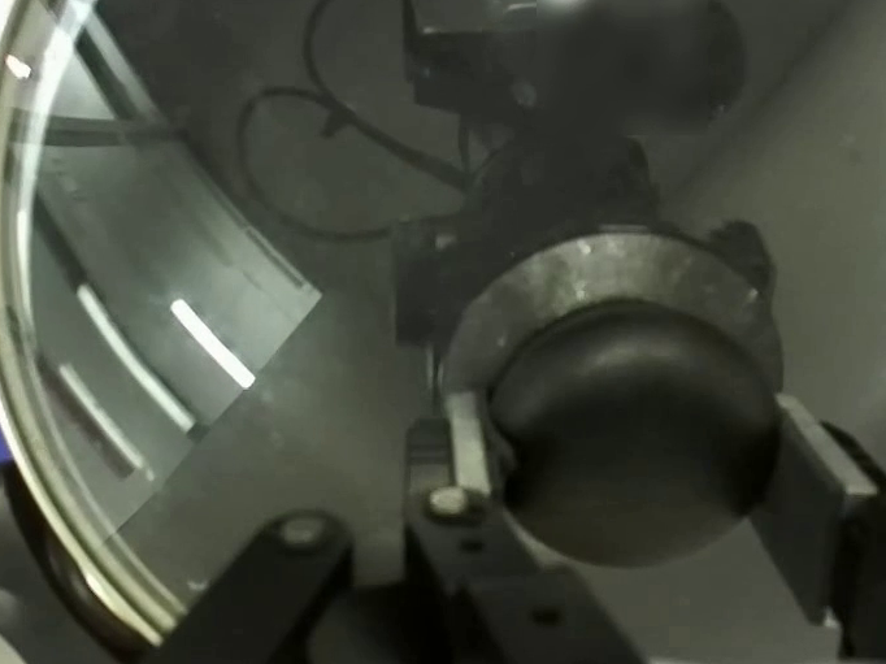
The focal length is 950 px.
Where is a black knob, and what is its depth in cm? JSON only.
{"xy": [635, 424], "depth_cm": 15.0}
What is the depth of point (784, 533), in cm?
15.2
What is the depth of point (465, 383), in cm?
16.8
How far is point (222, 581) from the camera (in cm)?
10.9
